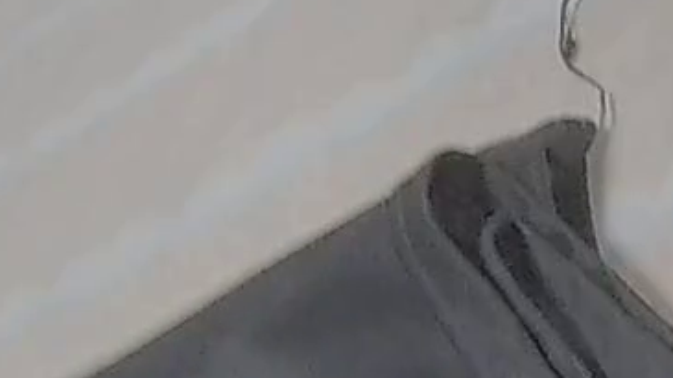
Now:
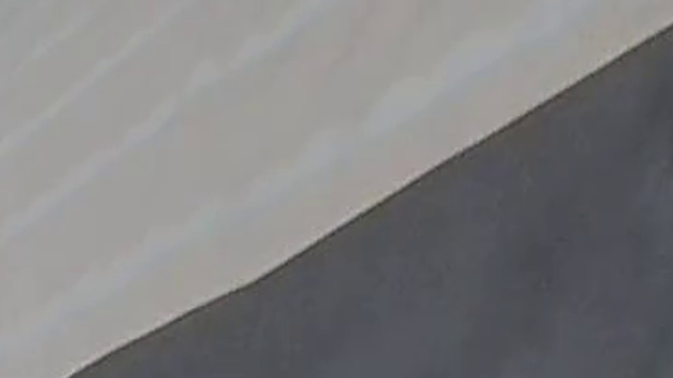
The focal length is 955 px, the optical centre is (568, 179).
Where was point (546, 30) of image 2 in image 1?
[361, 124]
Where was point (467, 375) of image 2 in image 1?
out of view
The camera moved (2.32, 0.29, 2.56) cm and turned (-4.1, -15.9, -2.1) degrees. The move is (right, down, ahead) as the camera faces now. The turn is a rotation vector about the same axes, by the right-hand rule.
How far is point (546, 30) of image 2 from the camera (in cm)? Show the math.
In image 1: (361, 124)
Lens distortion: small
With the camera's turn undone = (361, 124) rotated by (4.1, 15.9, 2.1) degrees = (632, 54)
Disparity in x = 632 - 546 = 86 px
Pixels from centre = 632 - 568 = 64 px
Depth = (focal length · move right - pixels from centre · move ahead) / disparity = (955 · 2.32 - 64 · 2.56) / 86 = (2215.6 - 163.84) / 86 = 2051.76 / 86 = 23.9 cm
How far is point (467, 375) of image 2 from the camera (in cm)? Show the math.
In image 1: out of view, so can't triangulate
Depth ≈ 18.7 cm
